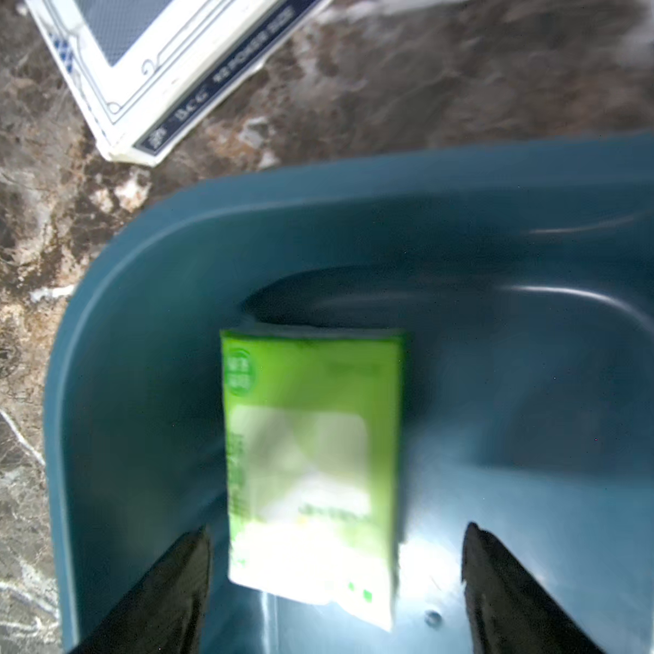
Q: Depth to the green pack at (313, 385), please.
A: 0.09 meters
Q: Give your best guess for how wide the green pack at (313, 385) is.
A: 0.05 meters
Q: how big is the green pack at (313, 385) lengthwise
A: 0.07 meters
